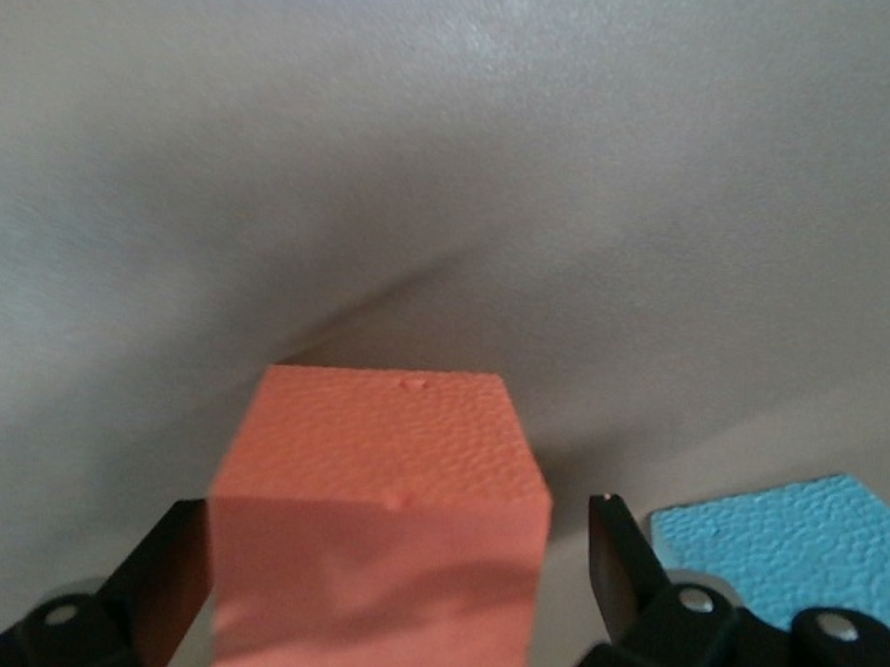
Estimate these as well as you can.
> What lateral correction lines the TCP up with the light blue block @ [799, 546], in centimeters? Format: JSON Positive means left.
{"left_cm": -10}
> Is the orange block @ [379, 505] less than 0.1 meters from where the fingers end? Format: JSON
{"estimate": true}
